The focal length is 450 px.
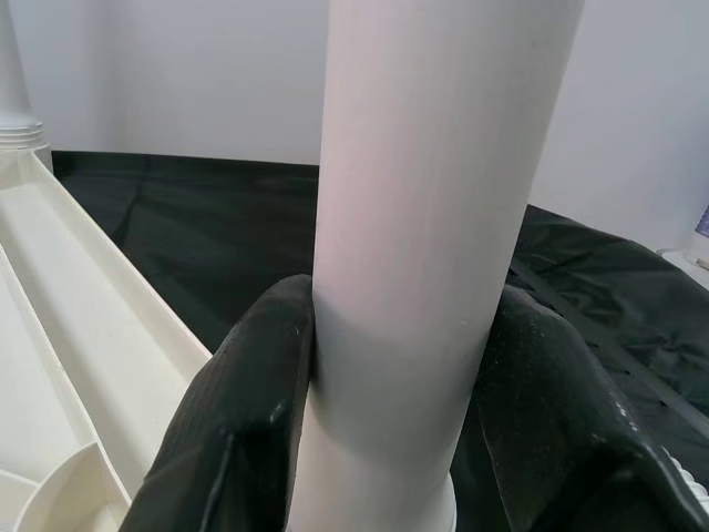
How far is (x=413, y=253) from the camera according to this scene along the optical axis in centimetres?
6.6

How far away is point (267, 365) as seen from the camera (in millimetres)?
62

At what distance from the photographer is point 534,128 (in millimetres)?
64

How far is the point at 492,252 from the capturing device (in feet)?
0.226

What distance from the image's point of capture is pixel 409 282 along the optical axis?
0.067m

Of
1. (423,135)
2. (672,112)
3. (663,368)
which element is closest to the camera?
(423,135)

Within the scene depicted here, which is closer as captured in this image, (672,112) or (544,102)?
(544,102)

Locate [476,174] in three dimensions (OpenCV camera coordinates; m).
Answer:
(0.018, -0.012, 0.062)

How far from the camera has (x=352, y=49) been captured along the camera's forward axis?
0.205 ft

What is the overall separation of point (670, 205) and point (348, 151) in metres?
1.003

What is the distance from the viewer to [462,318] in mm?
71

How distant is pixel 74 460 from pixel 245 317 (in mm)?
96

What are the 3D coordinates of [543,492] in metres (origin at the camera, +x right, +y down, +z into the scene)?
(0.027, 0.033, 0.061)

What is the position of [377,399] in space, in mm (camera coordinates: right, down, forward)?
(4, 25, 77)

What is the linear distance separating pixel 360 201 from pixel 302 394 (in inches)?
1.25

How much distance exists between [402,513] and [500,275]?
5.2 centimetres

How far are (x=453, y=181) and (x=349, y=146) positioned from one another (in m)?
0.016

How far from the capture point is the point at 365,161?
0.212 ft

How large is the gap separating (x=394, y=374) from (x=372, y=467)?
22 mm

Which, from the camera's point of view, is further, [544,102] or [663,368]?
[663,368]

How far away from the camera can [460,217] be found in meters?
0.064

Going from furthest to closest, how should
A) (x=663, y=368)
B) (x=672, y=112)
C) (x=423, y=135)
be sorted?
(x=672, y=112)
(x=663, y=368)
(x=423, y=135)
